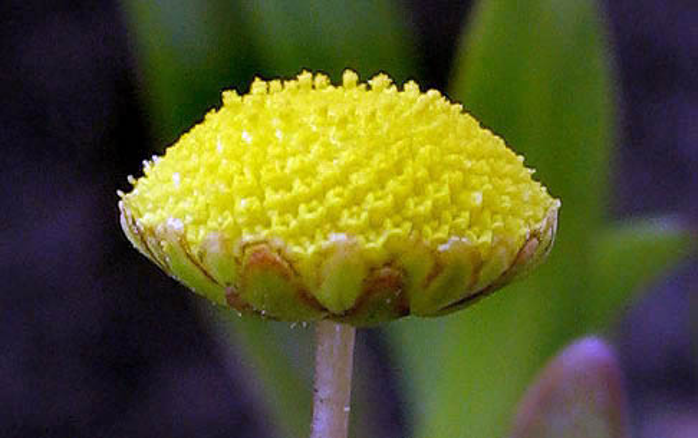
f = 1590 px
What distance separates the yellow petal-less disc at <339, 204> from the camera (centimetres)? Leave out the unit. 3.6
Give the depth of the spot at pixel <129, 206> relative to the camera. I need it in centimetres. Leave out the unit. 3.9
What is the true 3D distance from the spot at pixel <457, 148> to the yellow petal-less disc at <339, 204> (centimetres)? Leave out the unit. 0.4
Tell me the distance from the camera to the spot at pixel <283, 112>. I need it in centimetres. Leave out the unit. 3.9
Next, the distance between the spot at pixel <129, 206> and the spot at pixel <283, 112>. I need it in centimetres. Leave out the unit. 0.4
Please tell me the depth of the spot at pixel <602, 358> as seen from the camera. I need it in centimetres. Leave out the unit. 4.5
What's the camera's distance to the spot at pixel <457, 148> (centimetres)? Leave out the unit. 3.9
